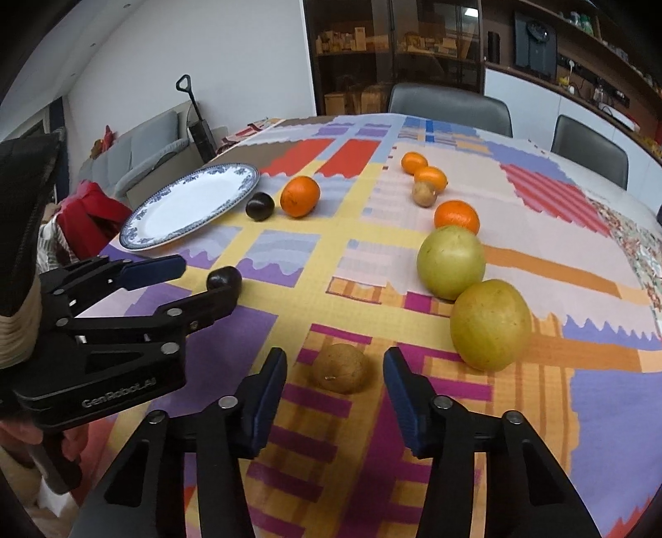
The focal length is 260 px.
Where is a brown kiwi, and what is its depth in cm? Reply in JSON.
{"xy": [339, 368], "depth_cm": 11.9}
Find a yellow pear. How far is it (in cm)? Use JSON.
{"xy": [490, 325], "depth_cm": 10.7}
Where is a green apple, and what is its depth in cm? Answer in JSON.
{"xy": [450, 261], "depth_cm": 14.4}
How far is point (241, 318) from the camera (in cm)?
17.1
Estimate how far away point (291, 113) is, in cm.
144.3
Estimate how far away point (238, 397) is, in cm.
7.7
